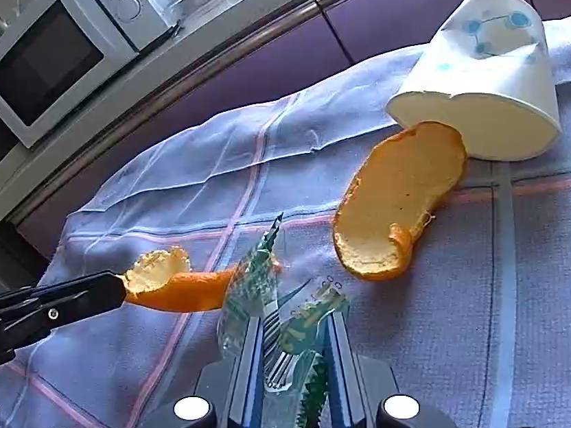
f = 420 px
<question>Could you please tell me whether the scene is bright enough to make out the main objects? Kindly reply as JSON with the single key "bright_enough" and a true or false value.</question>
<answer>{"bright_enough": true}</answer>
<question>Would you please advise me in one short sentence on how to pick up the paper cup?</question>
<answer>Grip it gently by its sides so that the thin paper doesn't get crushed.</answer>
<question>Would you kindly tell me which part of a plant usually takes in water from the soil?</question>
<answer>The roots</answer>
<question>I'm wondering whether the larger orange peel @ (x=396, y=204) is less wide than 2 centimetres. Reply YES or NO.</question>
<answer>NO</answer>
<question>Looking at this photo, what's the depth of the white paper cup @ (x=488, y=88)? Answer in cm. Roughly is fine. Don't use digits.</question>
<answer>fifteen centimetres</answer>
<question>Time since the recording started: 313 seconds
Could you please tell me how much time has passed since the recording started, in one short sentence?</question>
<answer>313 seconds have passed since the recording started.</answer>
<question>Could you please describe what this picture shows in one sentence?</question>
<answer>A gripper reaches over a bluish checked cloth holding pieces of orange peel, a crinkled clear plastic wrapper with green markings and a tipped-over paper cup, with a white microwave-like appliance in the background.</answer>
